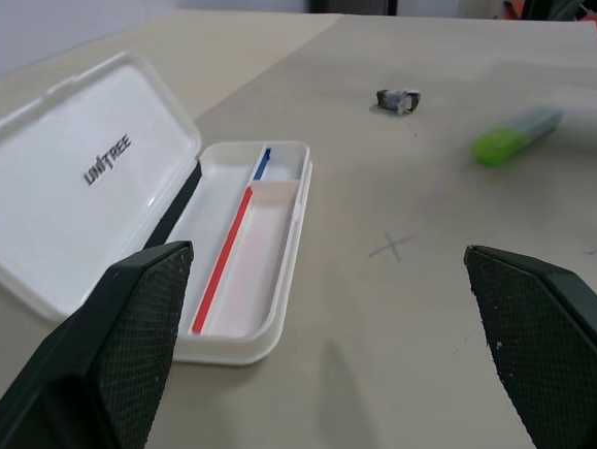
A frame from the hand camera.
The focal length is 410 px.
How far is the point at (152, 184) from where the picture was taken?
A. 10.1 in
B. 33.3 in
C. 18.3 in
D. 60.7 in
A
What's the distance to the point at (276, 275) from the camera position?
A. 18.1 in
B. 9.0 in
B
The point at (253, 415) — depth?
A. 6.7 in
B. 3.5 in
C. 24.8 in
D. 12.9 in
A
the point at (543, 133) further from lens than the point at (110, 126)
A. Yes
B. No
A
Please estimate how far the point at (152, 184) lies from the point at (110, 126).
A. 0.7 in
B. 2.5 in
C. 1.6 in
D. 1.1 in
C
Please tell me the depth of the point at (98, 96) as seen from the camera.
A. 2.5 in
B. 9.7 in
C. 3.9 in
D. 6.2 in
B
